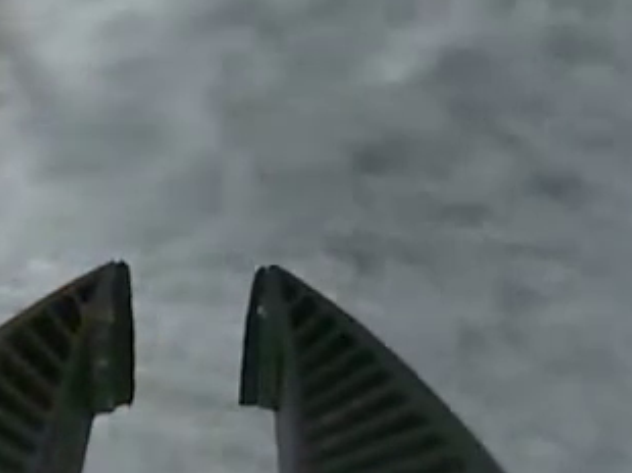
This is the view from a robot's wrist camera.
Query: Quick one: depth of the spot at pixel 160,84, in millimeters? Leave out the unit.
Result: 150
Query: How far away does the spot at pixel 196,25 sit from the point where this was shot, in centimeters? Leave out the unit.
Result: 14.8
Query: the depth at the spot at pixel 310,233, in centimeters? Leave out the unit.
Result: 15.9
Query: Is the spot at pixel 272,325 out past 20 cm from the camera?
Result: No
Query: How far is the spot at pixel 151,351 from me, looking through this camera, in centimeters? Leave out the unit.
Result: 15.9
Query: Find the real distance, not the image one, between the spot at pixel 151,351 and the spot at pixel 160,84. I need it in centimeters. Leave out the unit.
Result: 4.6
